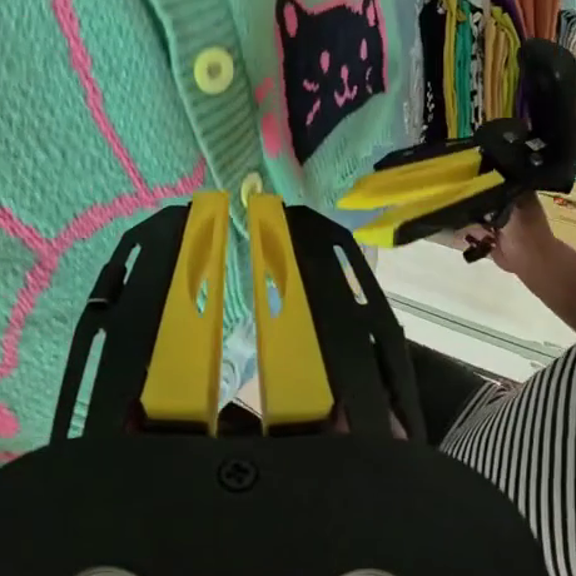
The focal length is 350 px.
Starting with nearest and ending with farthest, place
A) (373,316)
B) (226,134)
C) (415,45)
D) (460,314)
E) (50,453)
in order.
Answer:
1. (50,453)
2. (373,316)
3. (226,134)
4. (415,45)
5. (460,314)

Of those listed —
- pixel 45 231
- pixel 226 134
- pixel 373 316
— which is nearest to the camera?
pixel 373 316

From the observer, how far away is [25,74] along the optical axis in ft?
0.28

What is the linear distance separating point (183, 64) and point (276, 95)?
8.3 centimetres

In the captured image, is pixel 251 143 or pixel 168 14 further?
pixel 251 143

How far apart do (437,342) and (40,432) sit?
2.67 metres

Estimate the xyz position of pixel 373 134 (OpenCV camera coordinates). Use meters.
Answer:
(0.097, -0.161, 0.354)

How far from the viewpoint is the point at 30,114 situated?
9.7cm

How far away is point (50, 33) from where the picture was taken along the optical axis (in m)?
0.09

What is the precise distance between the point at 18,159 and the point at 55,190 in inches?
0.90

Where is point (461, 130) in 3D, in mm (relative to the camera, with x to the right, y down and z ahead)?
(319, -261, 552)

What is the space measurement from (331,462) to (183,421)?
0.03 m

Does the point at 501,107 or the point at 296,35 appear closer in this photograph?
the point at 296,35

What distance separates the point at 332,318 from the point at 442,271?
2.26 m

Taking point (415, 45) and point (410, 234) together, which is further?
point (415, 45)

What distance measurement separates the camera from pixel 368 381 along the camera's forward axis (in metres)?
0.07

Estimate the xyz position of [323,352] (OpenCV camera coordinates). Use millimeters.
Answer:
(8, 14, 79)

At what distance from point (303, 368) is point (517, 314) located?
97.10 inches

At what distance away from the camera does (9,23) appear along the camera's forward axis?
7.1cm

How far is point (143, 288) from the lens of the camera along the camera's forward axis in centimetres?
8.5

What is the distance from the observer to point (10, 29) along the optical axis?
73mm

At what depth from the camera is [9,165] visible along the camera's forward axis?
0.10 m

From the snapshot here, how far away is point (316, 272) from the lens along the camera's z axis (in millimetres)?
95
